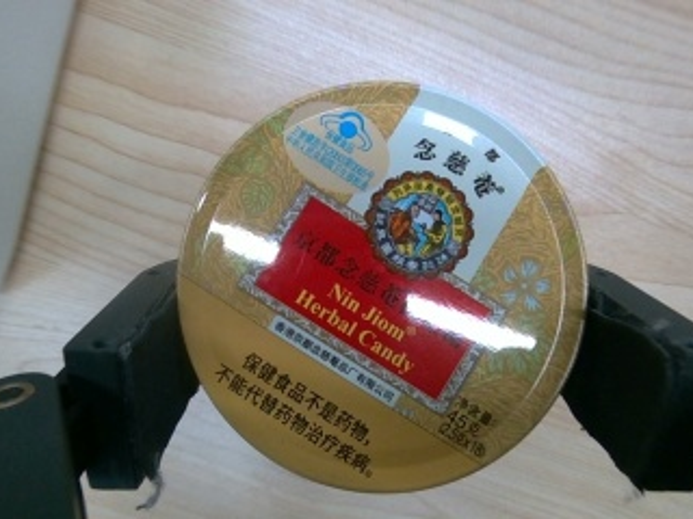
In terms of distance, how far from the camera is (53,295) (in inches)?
6.52

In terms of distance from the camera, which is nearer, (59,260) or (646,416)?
(646,416)

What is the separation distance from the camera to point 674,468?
67 millimetres

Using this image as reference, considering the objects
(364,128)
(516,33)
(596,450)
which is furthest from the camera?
(596,450)

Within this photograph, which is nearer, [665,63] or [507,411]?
[507,411]

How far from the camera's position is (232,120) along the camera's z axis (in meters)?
0.158

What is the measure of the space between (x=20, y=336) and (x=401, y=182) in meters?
0.168

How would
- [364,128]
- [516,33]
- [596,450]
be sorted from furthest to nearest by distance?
[596,450]
[516,33]
[364,128]

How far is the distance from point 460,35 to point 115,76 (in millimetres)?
115

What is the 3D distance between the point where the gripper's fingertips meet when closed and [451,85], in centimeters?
8.5

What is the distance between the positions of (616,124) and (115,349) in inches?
6.68

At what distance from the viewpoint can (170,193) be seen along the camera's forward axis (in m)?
0.161

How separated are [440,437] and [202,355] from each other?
36mm

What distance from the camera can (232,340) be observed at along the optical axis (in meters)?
0.067

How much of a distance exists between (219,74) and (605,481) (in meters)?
0.210

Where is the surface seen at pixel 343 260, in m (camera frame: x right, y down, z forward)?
(0.000, 0.000, 0.066)

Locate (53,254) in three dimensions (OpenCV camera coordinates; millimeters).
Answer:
(-104, -2, 163)

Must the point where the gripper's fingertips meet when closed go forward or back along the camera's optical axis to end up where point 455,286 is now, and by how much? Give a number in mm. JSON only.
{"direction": "back", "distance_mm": 46}

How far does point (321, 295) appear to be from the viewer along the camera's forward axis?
66 mm

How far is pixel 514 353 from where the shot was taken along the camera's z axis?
0.222 ft

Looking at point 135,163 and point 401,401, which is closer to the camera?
point 401,401

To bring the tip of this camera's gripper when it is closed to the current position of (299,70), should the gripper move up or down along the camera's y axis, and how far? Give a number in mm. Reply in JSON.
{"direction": "up", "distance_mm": 69}

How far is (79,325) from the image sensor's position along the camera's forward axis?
0.552 feet

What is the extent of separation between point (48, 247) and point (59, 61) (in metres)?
0.063

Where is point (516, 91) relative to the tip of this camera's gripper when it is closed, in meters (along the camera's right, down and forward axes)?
(0.052, -0.063, 0.047)

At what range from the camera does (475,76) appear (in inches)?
6.23

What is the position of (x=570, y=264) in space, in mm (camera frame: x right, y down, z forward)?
(32, 1, 68)
